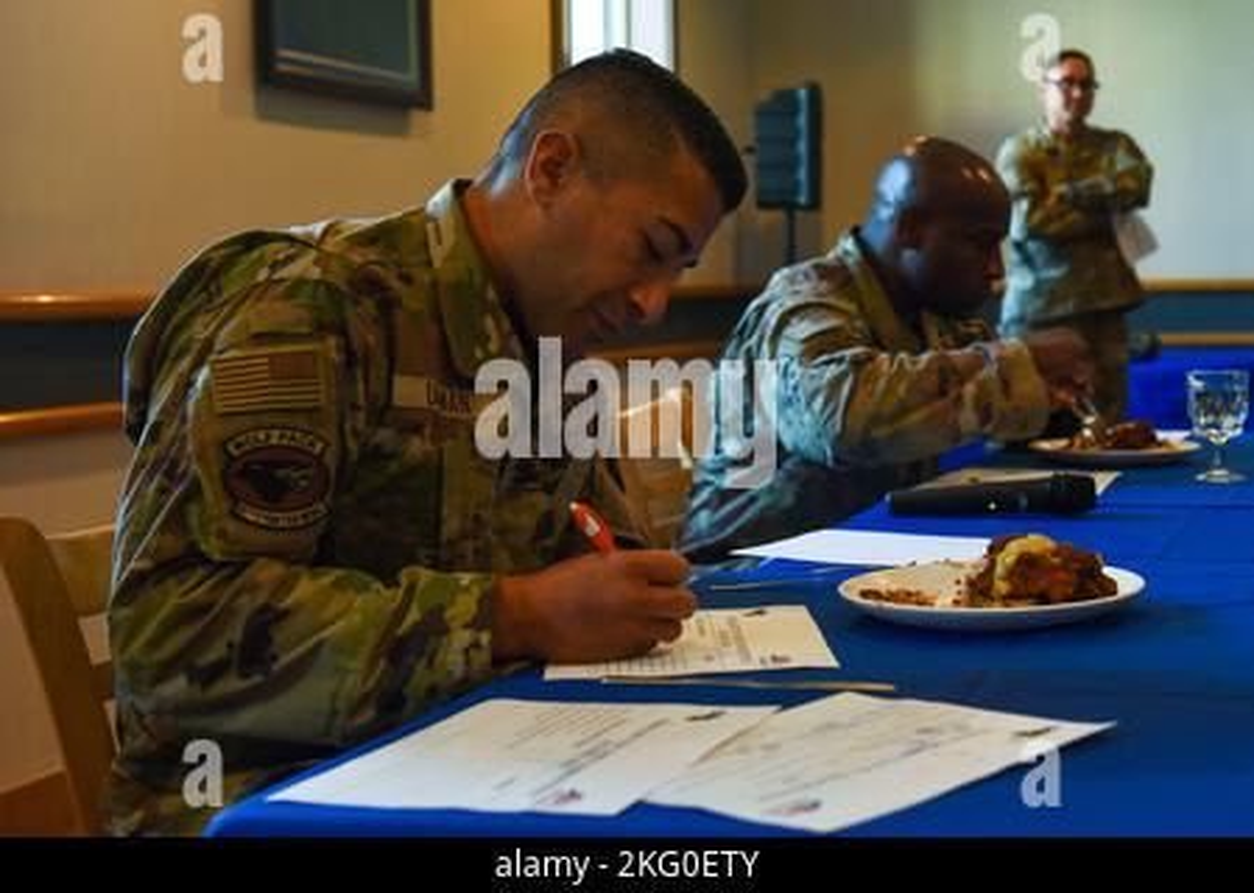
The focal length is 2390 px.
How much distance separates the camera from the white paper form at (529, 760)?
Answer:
147.8 centimetres
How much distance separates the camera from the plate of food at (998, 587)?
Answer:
185.1 centimetres
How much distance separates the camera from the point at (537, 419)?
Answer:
201.9 centimetres
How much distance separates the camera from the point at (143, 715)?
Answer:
175.1 centimetres
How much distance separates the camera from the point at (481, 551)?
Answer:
196.2 centimetres
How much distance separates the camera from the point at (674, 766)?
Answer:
145.0 centimetres
